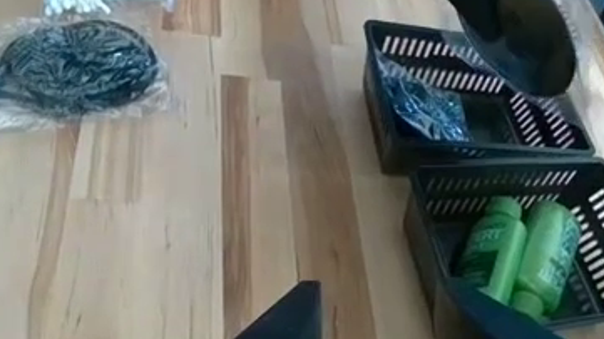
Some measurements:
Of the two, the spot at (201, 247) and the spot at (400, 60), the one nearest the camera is the spot at (201, 247).
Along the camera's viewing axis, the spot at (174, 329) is 29 cm out.
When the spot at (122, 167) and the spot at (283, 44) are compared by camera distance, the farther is the spot at (283, 44).
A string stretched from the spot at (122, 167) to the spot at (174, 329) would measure 11 cm.
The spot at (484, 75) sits 44 cm from the camera.
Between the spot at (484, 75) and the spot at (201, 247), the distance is 27 cm.
